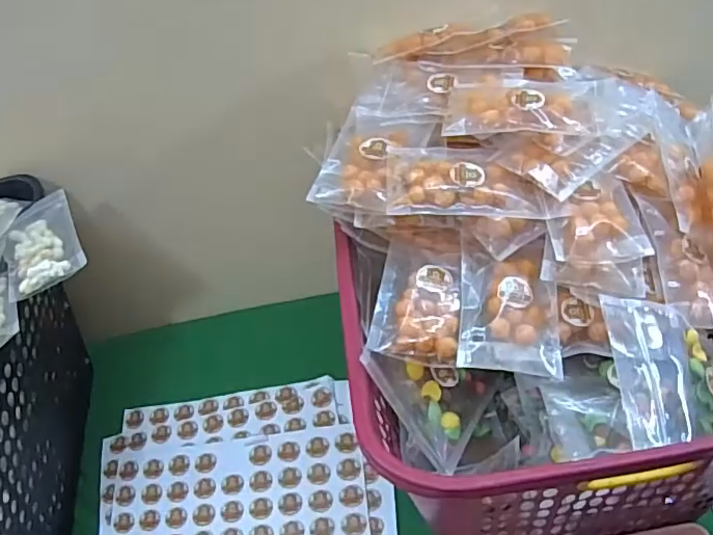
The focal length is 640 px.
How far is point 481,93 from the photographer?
0.628 m

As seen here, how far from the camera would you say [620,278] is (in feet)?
1.785

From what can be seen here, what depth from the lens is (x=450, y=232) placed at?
2.119 ft

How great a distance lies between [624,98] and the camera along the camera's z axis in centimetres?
63.0

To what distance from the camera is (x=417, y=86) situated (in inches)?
27.22

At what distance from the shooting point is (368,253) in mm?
662

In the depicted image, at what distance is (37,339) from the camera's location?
702 mm

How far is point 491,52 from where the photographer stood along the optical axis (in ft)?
2.248
